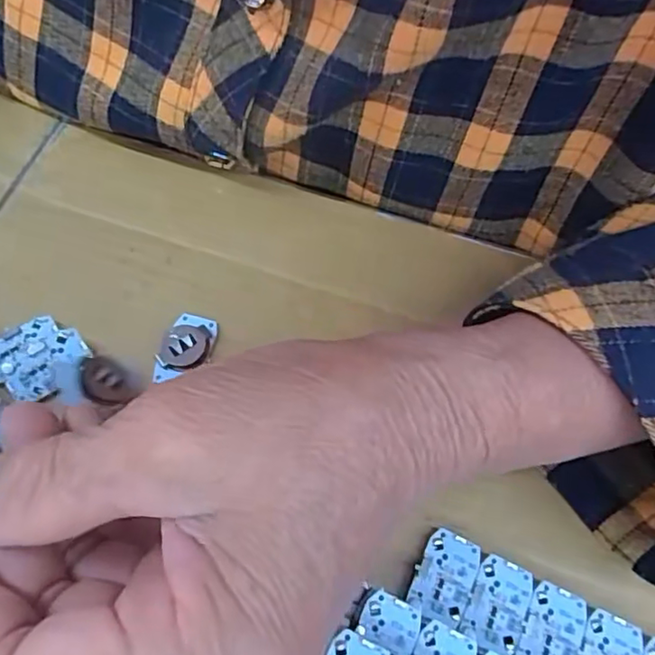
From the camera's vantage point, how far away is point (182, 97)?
0.748ft

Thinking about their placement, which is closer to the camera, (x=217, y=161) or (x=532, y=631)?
(x=532, y=631)

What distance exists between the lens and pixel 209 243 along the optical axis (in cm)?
24.9

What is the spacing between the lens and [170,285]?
9.47 inches

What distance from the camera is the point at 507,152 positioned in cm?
22.1

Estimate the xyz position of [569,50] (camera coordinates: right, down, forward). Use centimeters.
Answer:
(7.7, -8.8, 18.9)

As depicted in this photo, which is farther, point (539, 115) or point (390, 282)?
point (390, 282)

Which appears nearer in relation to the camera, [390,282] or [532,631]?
[532,631]

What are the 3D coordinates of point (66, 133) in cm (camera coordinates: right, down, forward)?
(-12.0, -8.9, 27.3)

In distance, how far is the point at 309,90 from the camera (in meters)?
0.209

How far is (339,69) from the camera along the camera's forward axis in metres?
0.199

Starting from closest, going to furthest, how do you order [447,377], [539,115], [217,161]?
[447,377] → [539,115] → [217,161]

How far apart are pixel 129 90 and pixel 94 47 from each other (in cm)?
2.3

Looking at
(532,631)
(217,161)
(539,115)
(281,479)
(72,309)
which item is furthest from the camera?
(217,161)

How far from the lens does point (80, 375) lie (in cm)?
20.5

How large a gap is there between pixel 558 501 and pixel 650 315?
8.1 cm

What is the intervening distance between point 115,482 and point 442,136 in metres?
0.169

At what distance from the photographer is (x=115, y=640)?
11.4 cm

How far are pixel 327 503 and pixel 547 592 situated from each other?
0.113m

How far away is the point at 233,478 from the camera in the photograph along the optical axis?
0.121 metres

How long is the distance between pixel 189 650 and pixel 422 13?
17.3 centimetres

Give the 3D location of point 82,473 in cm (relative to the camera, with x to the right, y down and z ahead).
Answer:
(-5.1, 3.1, 12.5)

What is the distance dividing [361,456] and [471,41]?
0.442 feet
